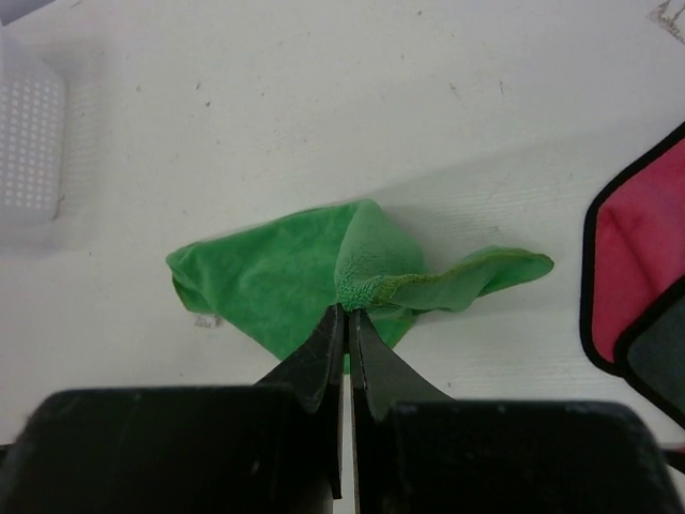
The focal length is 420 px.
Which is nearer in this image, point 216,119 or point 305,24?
point 305,24

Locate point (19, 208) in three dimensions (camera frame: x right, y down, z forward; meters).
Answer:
(-0.392, -0.065, 0.491)

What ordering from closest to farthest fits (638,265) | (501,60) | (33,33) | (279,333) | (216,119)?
(638,265), (501,60), (279,333), (216,119), (33,33)

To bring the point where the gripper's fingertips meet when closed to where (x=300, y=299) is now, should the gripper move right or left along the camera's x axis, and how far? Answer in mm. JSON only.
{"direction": "left", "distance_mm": 49}

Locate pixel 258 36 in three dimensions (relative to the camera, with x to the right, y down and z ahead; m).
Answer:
(-0.100, -0.246, 0.453)

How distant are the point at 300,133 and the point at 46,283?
416 millimetres

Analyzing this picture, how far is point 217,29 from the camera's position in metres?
0.471

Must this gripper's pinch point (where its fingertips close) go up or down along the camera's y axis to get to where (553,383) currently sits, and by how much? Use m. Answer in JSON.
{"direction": "down", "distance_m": 0.084}

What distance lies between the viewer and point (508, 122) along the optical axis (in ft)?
1.204

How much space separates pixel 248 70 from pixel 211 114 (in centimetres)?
6.5

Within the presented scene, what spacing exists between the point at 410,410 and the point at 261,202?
1.430ft

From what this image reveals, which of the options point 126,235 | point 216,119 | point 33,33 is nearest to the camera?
point 216,119

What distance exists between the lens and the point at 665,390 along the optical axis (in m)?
0.320

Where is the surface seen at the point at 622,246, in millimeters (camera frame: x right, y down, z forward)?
(217, -13, 333)

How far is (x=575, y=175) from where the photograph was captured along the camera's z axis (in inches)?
13.75

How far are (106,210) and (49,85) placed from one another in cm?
16.9

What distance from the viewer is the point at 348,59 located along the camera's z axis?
41.8 centimetres

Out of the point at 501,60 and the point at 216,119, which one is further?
the point at 216,119

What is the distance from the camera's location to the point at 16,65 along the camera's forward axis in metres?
0.470

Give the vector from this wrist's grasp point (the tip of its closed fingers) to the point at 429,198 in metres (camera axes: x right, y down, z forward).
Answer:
(0.074, -0.078, 0.241)

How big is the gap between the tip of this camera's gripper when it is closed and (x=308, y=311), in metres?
0.268

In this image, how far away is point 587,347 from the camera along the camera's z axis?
34.4 centimetres

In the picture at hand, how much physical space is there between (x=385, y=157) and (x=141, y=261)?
1.051 ft

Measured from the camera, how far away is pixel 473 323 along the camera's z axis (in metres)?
0.377

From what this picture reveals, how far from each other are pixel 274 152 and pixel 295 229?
9.9 cm

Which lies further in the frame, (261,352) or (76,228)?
(76,228)

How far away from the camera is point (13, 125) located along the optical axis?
0.470 m
